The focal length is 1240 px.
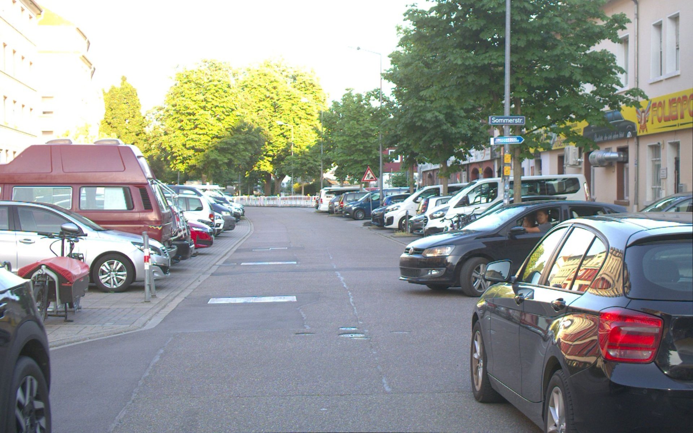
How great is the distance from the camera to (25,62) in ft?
247

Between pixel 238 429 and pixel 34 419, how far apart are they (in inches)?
72.5

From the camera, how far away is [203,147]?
3056 inches

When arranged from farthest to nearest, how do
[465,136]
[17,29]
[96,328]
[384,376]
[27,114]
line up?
[27,114] → [17,29] → [465,136] → [96,328] → [384,376]

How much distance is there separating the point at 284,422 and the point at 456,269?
32.5ft

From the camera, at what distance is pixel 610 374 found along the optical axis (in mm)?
5770

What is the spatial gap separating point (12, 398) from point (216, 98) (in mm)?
72839

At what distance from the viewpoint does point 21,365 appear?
6.14 m

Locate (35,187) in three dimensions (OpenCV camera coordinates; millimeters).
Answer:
(-5578, -441, 22311)

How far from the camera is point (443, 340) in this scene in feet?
41.5

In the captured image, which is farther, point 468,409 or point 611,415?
point 468,409

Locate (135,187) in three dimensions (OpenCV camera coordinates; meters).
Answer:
(-3.78, -0.44, 22.36)

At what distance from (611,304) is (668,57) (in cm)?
3180

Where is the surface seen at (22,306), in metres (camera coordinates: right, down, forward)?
(-1.66, 0.48, 6.37)

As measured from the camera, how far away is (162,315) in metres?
16.0

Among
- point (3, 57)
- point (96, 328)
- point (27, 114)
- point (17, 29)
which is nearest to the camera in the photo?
point (96, 328)

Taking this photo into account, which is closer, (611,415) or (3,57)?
(611,415)

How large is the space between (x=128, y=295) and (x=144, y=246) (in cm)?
126

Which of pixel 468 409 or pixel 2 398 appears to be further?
pixel 468 409

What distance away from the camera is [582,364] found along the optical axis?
5869mm

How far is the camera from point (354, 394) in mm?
9565

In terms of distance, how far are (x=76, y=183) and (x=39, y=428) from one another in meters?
16.1

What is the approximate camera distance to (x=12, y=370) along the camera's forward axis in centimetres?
603
